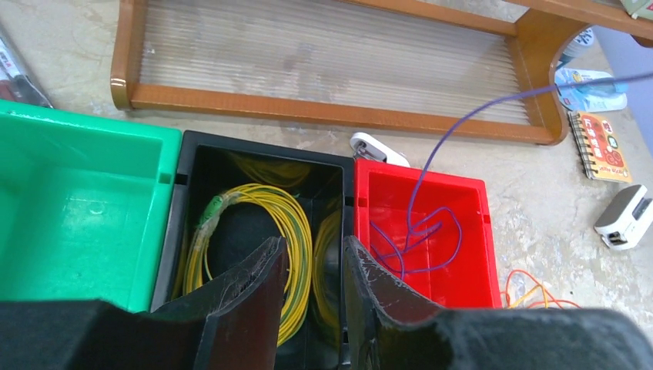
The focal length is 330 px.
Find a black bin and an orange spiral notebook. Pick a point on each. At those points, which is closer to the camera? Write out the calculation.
Black bin: pixel (223, 162), depth ≈ 23.6 cm
Orange spiral notebook: pixel (601, 156), depth ≈ 45.6 cm
Compare the depths: 23.6 < 45.6
Closer: black bin
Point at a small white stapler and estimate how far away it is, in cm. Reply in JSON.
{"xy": [624, 221], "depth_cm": 40.2}
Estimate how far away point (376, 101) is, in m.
0.38
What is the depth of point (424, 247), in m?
0.33
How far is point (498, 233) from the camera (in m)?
0.37
